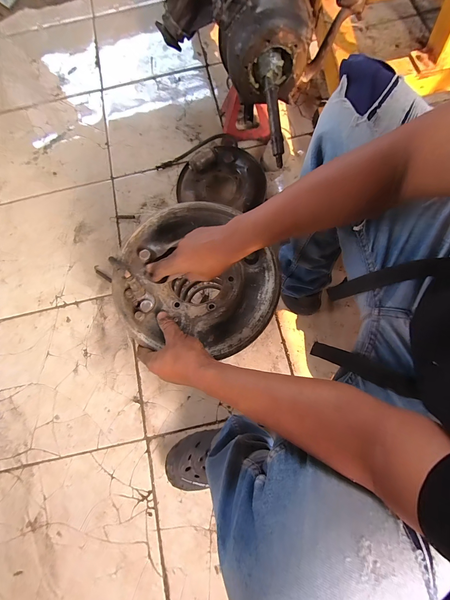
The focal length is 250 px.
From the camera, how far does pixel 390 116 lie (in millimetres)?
335

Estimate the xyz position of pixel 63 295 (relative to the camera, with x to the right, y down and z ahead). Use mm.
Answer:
(-475, -12, 749)

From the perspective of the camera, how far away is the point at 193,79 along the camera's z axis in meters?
0.940

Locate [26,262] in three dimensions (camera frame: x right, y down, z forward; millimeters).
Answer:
(-610, -116, 780)

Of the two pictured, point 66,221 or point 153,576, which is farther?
point 66,221

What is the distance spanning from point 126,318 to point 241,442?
0.969 feet

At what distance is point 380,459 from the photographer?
225mm

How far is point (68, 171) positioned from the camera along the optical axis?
33.72 inches

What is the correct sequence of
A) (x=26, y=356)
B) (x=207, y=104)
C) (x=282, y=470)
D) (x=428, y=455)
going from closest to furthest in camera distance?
1. (x=428, y=455)
2. (x=282, y=470)
3. (x=26, y=356)
4. (x=207, y=104)

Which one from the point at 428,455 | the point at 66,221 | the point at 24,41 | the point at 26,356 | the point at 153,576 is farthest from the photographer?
the point at 24,41

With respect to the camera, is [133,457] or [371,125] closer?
[371,125]

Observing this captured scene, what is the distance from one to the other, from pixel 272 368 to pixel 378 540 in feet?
1.537

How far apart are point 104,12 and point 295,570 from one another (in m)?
1.676

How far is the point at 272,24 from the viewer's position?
0.457 meters

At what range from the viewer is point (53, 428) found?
0.670 metres

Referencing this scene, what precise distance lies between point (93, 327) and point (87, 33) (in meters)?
1.224

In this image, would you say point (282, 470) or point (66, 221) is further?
point (66, 221)

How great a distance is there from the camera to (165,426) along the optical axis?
0.656 m

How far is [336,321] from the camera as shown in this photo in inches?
27.27

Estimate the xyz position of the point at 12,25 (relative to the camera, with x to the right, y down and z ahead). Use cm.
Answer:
(-84.9, -109.7, 101.6)

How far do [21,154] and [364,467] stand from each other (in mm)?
1230

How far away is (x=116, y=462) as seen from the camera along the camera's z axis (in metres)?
0.645
